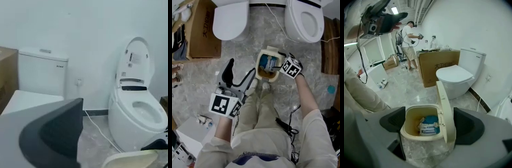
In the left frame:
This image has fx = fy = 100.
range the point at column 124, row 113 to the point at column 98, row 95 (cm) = 43.3
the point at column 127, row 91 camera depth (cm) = 91.1
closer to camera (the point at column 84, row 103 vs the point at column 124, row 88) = point at column 124, row 88
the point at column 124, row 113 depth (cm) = 77.3
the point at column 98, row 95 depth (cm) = 117.0
